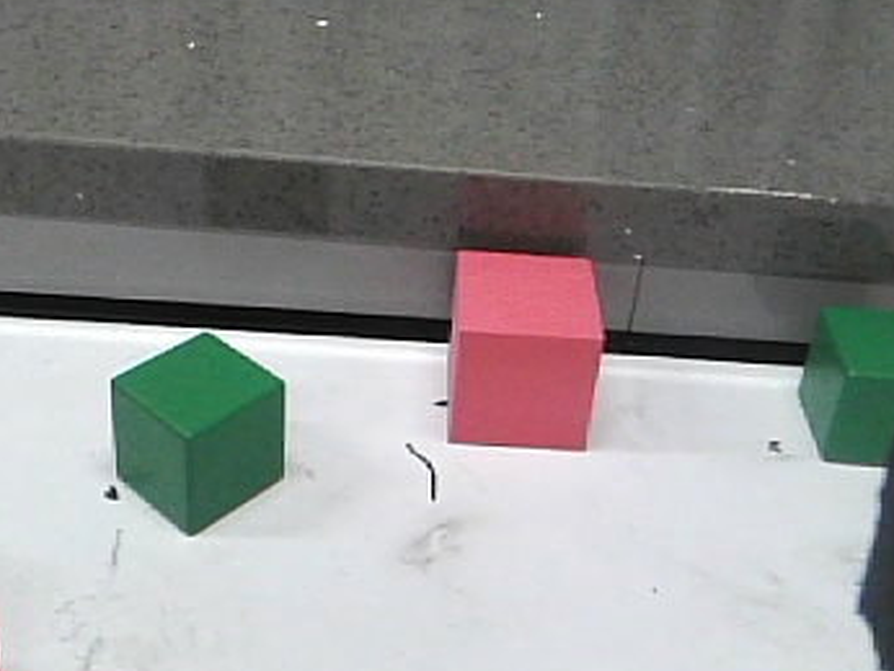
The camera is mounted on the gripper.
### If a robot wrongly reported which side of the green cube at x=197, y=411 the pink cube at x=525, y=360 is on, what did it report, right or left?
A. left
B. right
A

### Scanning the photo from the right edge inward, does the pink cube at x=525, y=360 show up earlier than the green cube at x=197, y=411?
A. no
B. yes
B

